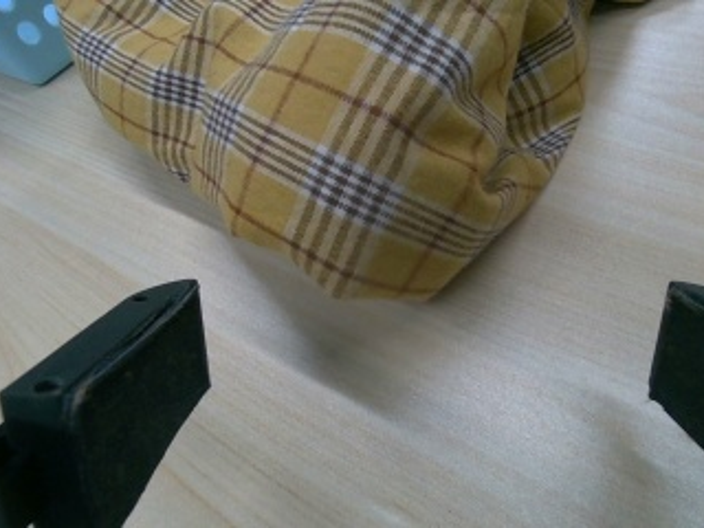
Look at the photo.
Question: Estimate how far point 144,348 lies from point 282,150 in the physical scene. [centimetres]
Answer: 4.9cm.

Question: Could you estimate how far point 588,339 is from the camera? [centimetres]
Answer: 12.3cm.

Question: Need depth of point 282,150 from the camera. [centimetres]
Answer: 10.0cm.

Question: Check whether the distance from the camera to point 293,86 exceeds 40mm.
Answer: Yes.

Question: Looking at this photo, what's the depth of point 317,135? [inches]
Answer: 3.8in.

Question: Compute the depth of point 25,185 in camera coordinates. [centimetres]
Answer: 20.6cm.

